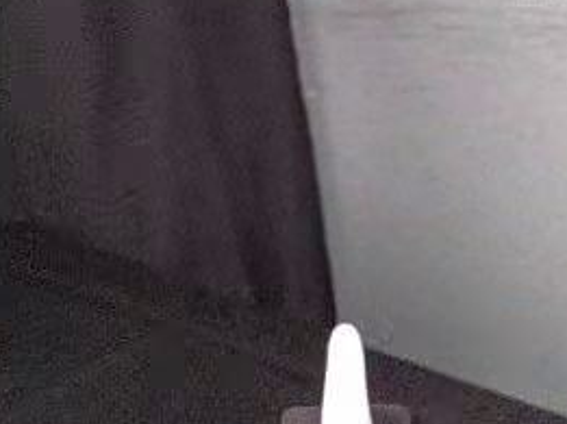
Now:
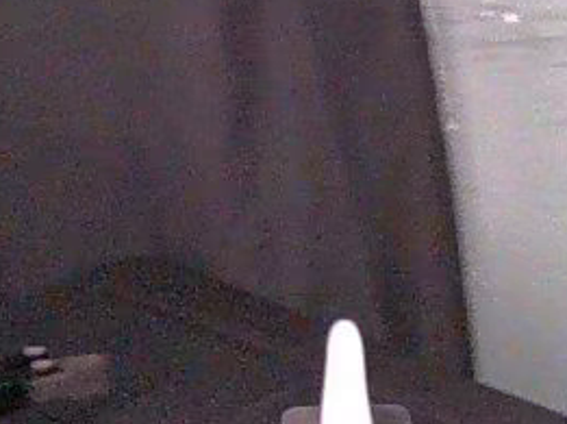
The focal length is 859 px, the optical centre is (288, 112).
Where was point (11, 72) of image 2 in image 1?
out of view
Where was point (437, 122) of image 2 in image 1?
[298, 90]
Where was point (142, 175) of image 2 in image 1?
[8, 142]
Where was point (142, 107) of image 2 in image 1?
[6, 76]
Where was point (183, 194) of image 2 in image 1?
[50, 161]
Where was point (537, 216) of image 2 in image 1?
[390, 177]
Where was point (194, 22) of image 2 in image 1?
out of view
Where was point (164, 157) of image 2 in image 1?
[30, 125]
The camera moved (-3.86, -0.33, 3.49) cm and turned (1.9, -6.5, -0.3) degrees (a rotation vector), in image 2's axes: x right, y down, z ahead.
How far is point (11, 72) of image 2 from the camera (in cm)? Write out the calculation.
Same point in image 1: out of view, so can't triangulate
Depth by eye ≈ 77.3 cm
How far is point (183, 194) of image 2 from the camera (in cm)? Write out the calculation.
Same point in image 1: (50, 161)
Lens distortion: small
With the camera's turn undone = (50, 161) rotated by (-1.9, 6.5, 0.3) degrees = (151, 187)
Disparity in x = 151 − 183 = -32 px
Pixels from centre = 151 − 288 = -137 px
Depth = (focal length × move right − pixels from centre × move ahead) ÷ disparity = (859 × (-3.86) − (-137) × 3.49) ÷ (-32) = (-3315.74 − (-478.13)) ÷ (-32) = -2837.61 ÷ (-32) = 88.7 cm
